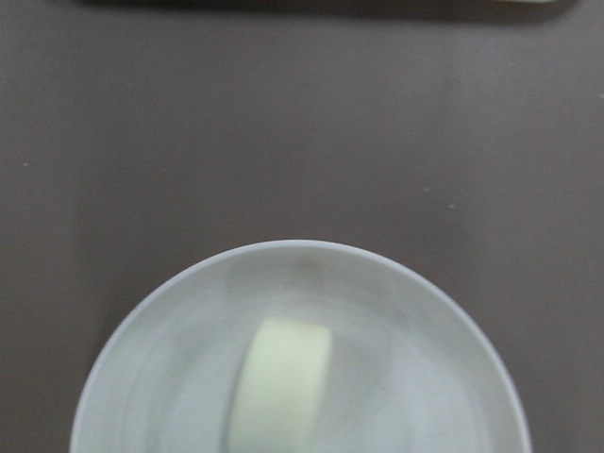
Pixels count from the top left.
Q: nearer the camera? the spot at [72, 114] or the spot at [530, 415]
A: The spot at [530, 415].
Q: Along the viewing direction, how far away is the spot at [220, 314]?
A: 211 millimetres.
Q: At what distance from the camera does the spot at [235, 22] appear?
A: 232 millimetres.
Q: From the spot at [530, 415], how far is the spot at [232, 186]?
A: 181 millimetres.
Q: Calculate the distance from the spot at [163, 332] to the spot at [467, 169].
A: 167 millimetres.
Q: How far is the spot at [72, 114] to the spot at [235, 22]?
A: 101 millimetres.
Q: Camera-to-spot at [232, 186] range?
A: 225 millimetres.
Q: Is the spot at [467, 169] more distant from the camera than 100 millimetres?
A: Yes.
